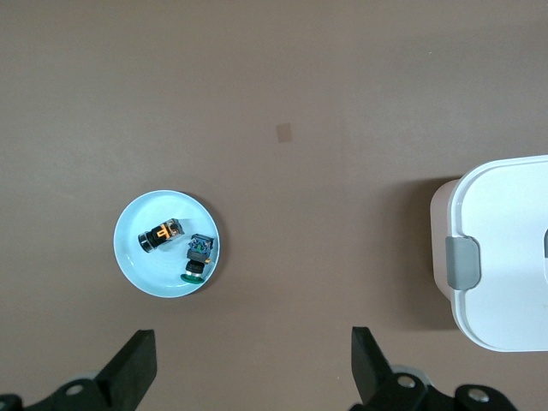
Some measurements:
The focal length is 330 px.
(1) I'd like the distance from the camera to pixel (299, 89). Tell me briefly.
Solution: Close to 0.539 m.
(2) I need the actual distance from pixel (518, 339) to pixel (480, 189), not the on-screen one. Tell me briefly.
Solution: 0.189 m or so.
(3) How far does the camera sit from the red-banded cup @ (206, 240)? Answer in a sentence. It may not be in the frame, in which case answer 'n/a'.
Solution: n/a
